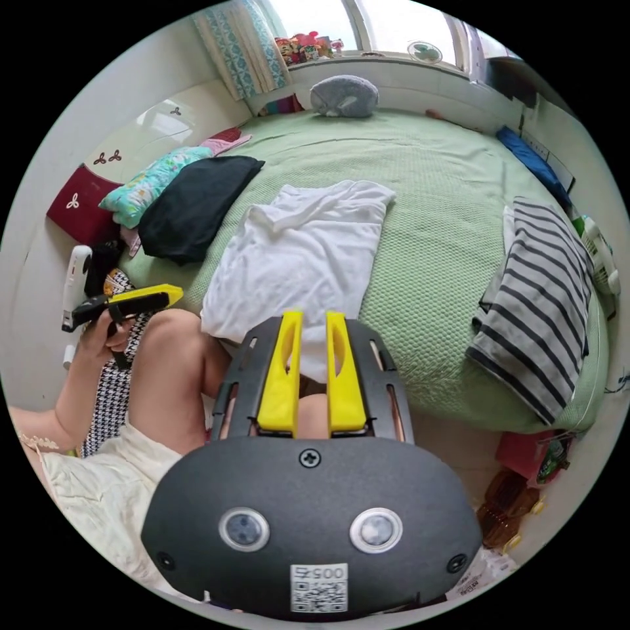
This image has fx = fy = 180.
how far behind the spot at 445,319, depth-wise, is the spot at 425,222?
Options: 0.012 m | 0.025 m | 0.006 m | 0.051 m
0.051 m
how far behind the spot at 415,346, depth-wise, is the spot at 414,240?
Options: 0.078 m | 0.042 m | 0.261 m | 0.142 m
0.042 m
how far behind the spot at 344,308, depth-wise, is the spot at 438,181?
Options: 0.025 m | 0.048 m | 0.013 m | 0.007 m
0.048 m
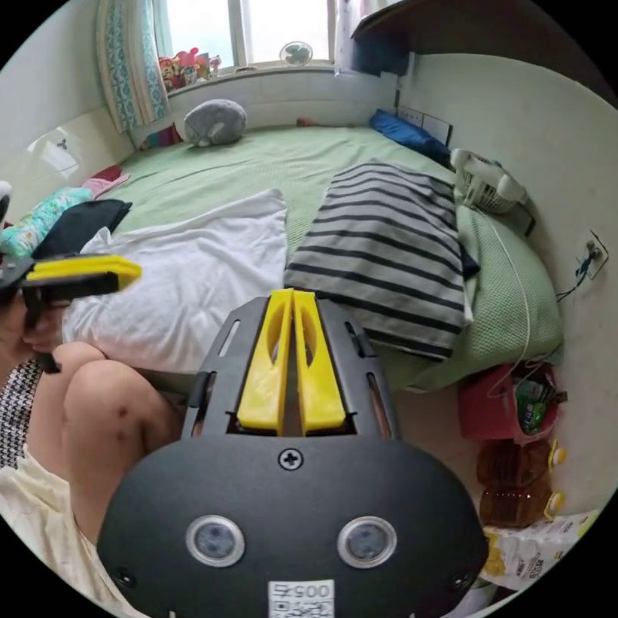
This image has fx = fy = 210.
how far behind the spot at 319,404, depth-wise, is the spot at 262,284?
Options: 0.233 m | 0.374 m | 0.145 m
0.233 m
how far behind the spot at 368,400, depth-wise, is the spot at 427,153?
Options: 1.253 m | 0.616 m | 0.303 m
0.616 m
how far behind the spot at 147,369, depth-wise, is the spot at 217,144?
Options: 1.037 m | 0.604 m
0.604 m
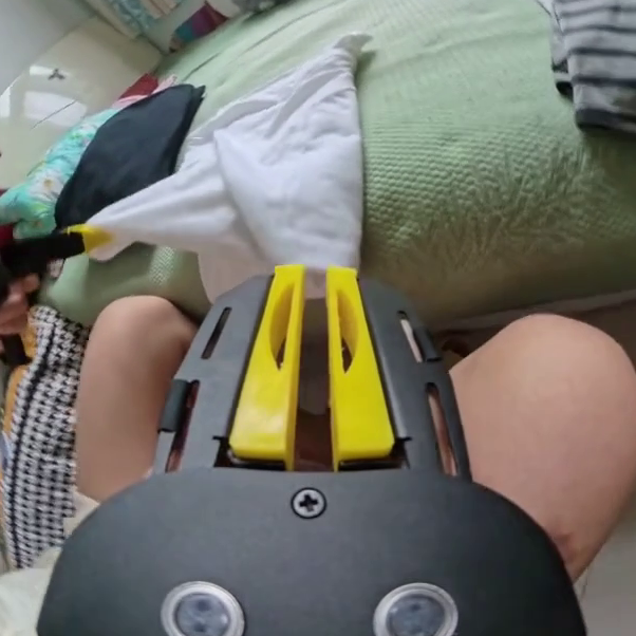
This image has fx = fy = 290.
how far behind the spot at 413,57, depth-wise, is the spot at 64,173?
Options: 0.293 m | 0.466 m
0.293 m
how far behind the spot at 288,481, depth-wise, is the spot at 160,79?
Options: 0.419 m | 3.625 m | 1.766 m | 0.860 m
0.860 m
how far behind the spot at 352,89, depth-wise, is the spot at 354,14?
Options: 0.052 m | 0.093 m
0.093 m
